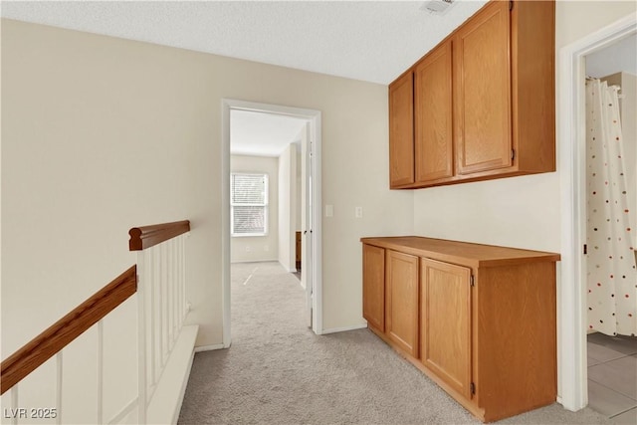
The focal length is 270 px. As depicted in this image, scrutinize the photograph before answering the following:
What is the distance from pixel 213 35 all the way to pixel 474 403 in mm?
3038

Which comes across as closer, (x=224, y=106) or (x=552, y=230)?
(x=552, y=230)

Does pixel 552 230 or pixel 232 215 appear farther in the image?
pixel 232 215

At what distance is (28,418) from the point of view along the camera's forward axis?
6.24ft

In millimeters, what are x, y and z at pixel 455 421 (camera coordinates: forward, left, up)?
(1518, -774, -1181)

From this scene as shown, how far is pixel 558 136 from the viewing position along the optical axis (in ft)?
5.41

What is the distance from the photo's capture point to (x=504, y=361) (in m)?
1.53

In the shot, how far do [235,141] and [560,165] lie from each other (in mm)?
4745

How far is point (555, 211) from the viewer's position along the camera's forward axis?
1.65 m

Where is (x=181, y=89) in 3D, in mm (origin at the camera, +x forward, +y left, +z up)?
(2260, 1152, 1039)

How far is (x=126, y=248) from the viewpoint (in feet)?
6.93

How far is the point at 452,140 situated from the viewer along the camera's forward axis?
2.06 meters

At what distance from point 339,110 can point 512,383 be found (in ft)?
8.18

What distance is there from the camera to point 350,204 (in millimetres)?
2750

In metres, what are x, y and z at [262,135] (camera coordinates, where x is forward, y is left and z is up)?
(4.71, 0.99, 1.35)

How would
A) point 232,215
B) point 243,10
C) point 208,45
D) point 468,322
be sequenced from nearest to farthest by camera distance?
point 468,322, point 243,10, point 208,45, point 232,215

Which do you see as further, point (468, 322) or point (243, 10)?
point (243, 10)

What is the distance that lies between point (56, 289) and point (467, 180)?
3200 mm

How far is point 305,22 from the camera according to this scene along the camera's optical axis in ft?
6.30

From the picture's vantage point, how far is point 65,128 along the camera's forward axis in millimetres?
2012

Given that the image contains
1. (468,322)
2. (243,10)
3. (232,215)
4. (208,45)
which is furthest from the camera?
(232,215)

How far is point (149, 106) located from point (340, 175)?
1.75m

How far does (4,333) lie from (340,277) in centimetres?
258
